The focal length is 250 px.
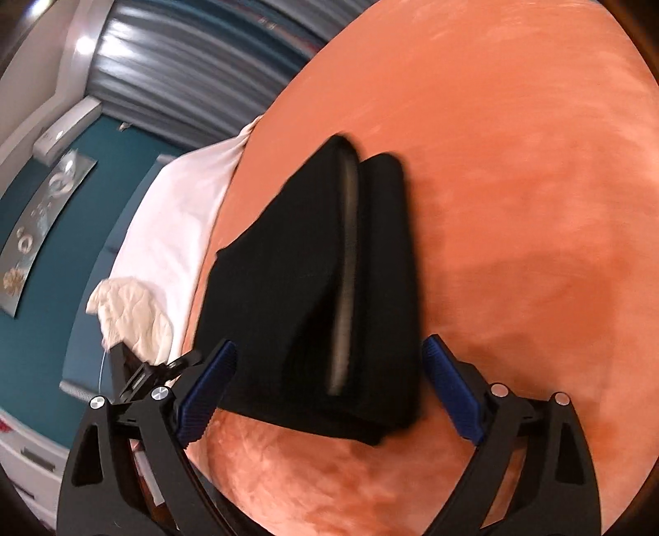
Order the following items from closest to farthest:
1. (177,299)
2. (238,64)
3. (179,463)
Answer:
(179,463) < (177,299) < (238,64)

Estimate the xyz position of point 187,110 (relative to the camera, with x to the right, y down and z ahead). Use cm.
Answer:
(-130.8, -147.4, 177.5)

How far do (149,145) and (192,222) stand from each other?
195.9 centimetres

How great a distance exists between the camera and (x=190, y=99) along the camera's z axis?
66.30 inches

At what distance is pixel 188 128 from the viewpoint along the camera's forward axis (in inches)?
77.46

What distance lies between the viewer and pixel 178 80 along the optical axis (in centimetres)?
149.7

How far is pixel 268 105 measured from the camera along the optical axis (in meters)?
1.813

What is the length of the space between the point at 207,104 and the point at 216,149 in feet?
3.452

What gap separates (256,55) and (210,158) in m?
1.100

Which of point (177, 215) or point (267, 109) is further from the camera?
point (267, 109)

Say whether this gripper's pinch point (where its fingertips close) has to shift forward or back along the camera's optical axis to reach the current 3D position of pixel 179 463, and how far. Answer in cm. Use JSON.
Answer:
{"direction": "back", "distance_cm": 9.0}

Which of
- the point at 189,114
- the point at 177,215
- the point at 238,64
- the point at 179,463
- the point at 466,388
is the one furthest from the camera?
the point at 189,114

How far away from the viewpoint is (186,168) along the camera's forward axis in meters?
1.066

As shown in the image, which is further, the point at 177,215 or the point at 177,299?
the point at 177,215

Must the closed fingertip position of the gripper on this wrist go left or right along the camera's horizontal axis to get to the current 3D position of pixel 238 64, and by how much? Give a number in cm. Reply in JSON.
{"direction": "left", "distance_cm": 71.5}

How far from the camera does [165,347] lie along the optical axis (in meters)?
0.627

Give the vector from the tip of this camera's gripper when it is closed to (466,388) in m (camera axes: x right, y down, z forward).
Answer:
(0.044, 0.003, -0.061)

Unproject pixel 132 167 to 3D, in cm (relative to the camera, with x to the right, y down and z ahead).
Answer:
(-180.6, -93.5, 171.6)

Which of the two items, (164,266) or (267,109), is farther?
(267,109)

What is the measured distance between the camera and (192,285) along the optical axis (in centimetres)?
76.0

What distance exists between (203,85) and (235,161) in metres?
1.245

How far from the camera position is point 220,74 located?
5.004 ft

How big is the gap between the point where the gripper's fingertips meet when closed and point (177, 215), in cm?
101.4

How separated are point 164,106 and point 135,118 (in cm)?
43.5

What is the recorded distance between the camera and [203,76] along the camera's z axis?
151.5 centimetres

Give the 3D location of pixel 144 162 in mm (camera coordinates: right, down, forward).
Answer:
(-1751, -1015, 1818)

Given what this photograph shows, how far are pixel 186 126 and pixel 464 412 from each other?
9.077 feet
